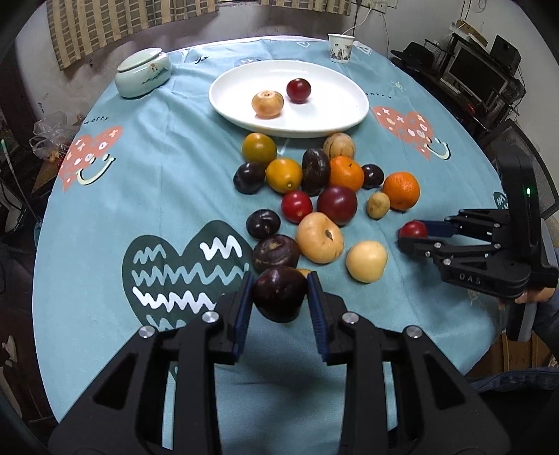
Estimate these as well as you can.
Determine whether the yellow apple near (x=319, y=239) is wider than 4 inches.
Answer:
No.
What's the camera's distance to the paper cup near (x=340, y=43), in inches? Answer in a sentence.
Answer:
From where the picture was taken, the paper cup near (x=340, y=43) is about 15.6 inches away.
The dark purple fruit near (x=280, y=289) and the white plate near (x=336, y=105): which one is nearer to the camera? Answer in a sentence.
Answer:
Between the dark purple fruit near (x=280, y=289) and the white plate near (x=336, y=105), the one that comes first in depth is the dark purple fruit.
